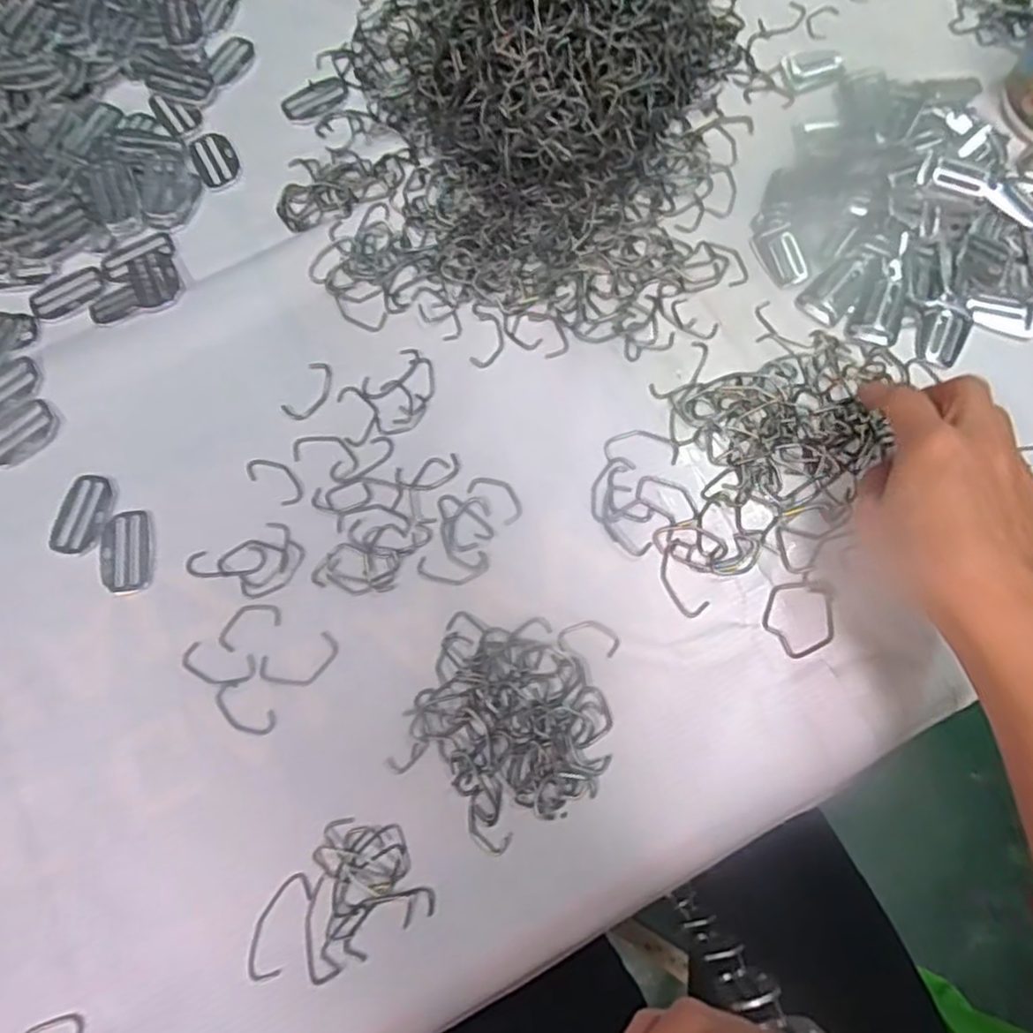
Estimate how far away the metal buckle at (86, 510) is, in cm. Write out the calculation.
Edge pixels: (101, 476), (64, 554)
Physical span ≈ 4.8 cm
Span in the image = √((101 − 64)² + (554 − 476)²) = 86 px
Focal length ≈ 710 px
Depth = focal length × physical span ÷ span in the image = 710 × 4.8 ÷ 86 = 39.6 cm
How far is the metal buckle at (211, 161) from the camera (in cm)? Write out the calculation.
Edge pixels: (202, 134), (228, 185)
Physical span ≈ 3.8 cm
Span in the image = √((228 − 202)² + (185 − 134)²) = 57 px
Depth = focal length × physical span ÷ span in the image = 710 × 3.8 ÷ 57 = 47.3 cm
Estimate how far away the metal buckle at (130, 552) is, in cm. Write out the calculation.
Edge pixels: (126, 511), (126, 593)
Physical span ≈ 4.5 cm
Span in the image = 593 − 511 = 82 px
Depth = focal length × physical span ÷ span in the image = 710 × 4.5 ÷ 82 = 39.0 cm
